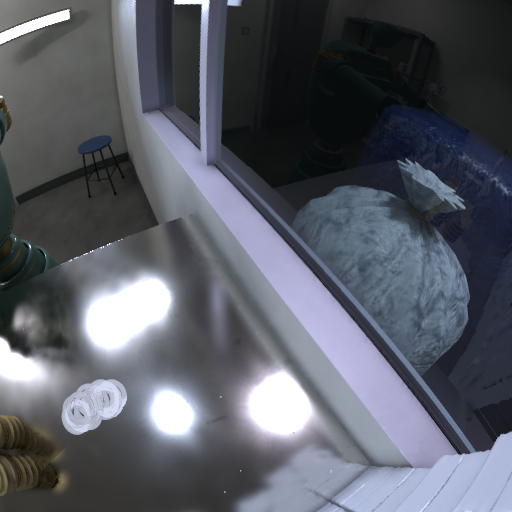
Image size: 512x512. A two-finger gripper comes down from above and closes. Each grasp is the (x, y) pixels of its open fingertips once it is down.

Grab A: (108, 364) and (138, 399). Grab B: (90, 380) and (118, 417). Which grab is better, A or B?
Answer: B

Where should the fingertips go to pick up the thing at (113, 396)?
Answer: [[92, 380], [112, 422]]

